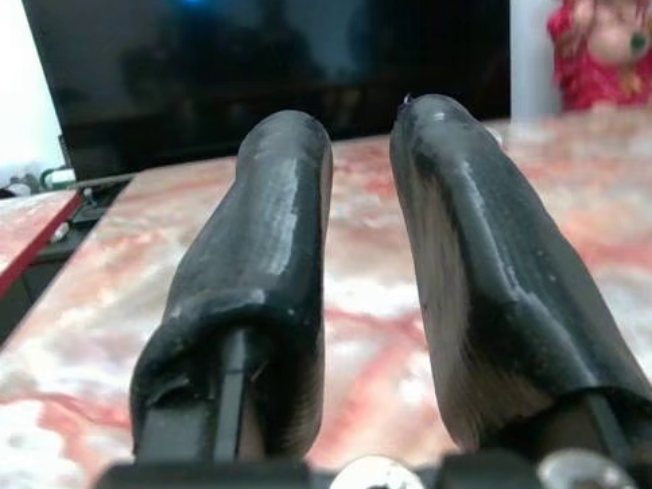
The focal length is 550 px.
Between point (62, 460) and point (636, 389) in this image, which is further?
point (62, 460)

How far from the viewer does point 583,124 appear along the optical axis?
2.730ft

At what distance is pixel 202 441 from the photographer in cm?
6.7

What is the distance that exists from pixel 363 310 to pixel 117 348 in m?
0.177

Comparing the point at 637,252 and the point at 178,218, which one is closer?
the point at 637,252

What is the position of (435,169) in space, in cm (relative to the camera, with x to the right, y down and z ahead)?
(1.5, -1.0, 7.2)

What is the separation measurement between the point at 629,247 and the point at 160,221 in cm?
50.5

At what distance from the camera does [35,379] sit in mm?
374

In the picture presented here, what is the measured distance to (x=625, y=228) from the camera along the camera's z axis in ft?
1.504

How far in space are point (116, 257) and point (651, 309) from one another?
0.482m

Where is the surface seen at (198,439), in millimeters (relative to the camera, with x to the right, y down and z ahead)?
(-15, 23, 67)

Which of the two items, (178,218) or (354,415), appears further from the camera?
(178,218)

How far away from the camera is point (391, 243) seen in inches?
19.62

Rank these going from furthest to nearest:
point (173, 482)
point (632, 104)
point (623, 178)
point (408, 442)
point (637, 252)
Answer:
1. point (632, 104)
2. point (623, 178)
3. point (637, 252)
4. point (408, 442)
5. point (173, 482)

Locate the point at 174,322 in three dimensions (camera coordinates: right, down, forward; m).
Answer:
(-0.019, 0.010, 0.071)

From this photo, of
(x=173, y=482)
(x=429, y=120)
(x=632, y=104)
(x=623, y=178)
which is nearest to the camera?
(x=173, y=482)

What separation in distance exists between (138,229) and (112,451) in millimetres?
384

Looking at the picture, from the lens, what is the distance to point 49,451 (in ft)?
0.994

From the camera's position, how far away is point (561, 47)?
3.992 feet

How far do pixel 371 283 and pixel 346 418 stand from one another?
151 mm

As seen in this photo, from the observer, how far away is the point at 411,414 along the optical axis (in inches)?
11.21

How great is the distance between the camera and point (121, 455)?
290mm

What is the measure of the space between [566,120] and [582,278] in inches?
35.71
